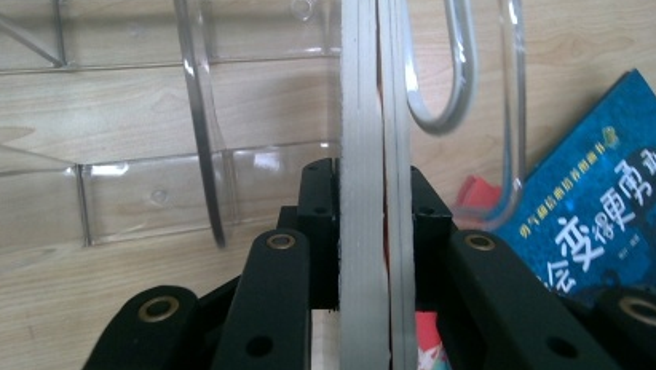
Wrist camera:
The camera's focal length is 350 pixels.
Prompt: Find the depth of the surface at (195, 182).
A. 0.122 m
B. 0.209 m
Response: B.

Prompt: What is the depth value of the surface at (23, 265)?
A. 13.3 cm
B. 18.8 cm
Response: B.

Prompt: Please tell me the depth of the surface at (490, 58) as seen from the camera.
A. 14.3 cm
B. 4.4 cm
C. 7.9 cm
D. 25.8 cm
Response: D.

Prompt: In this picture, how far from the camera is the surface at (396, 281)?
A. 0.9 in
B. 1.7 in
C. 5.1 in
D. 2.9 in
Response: D.

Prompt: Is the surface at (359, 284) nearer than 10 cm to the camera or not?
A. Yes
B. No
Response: A.

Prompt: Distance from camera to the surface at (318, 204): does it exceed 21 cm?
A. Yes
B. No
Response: B.

